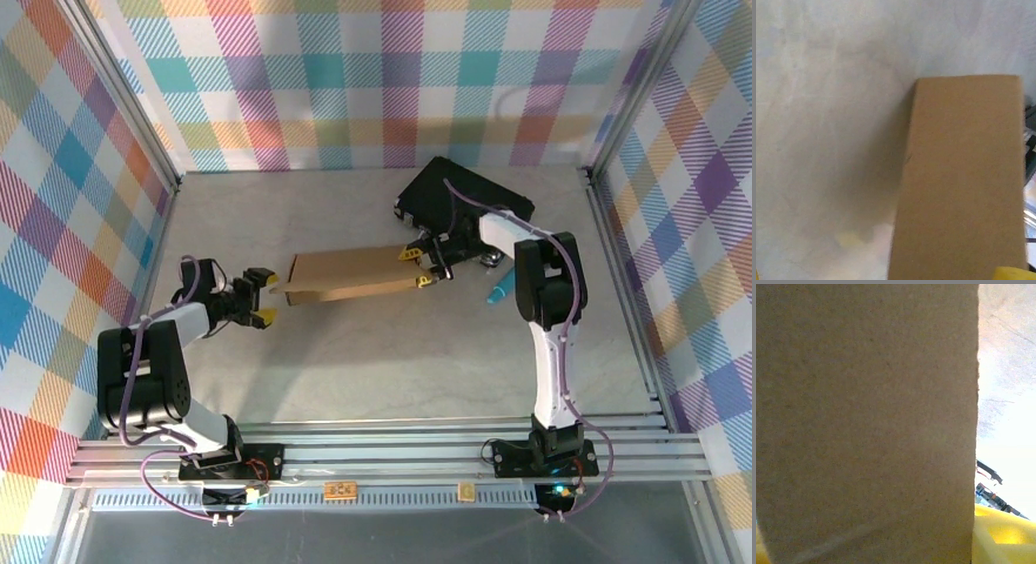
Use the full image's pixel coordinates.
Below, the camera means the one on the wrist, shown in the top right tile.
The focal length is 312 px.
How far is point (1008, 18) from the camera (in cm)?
21.8
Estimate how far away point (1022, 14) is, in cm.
23.6
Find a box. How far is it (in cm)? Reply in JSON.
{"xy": [963, 212], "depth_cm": 13.1}
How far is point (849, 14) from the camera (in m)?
0.102
